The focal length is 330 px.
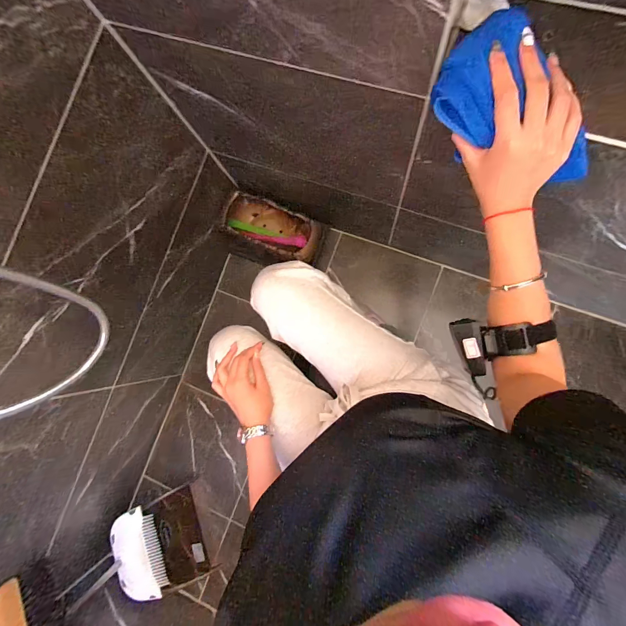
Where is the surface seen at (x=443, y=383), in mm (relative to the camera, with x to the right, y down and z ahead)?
(197, 107, 493)

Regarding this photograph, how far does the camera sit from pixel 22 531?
630mm

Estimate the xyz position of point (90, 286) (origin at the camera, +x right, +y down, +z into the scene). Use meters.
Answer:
(-0.391, -0.047, 0.573)

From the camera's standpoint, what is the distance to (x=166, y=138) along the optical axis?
61.0 cm

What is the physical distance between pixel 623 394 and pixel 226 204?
1.120 m

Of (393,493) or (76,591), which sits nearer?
(393,493)

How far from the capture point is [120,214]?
0.580m

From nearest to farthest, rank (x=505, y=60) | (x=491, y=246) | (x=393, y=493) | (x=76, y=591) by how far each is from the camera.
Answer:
(x=393, y=493), (x=505, y=60), (x=491, y=246), (x=76, y=591)

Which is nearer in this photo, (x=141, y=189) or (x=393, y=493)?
(x=393, y=493)

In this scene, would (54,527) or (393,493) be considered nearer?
(393,493)

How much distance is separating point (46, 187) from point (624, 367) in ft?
4.050

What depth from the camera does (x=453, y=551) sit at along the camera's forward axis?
173 millimetres

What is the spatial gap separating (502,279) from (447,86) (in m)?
0.215

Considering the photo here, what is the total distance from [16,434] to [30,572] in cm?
37.7

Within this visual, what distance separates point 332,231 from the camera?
0.914m

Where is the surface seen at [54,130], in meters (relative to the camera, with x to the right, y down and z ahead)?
(-0.347, -0.245, 0.437)

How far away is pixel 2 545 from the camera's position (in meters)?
0.602

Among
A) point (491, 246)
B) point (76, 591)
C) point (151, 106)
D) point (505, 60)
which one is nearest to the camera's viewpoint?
point (505, 60)

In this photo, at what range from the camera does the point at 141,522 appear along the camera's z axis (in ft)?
2.892

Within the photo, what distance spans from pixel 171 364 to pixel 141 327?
0.185 m

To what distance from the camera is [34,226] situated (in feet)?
1.486

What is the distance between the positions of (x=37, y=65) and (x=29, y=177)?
13.2cm

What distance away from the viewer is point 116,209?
0.568 metres
